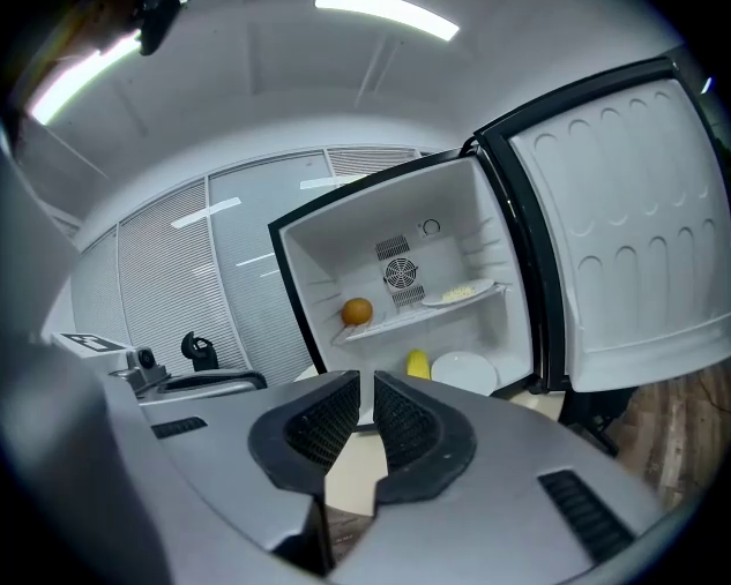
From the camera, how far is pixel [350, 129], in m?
1.490 m.
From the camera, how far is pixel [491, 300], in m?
0.339 m.
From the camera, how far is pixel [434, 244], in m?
0.441 m.
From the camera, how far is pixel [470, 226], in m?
0.327 m.
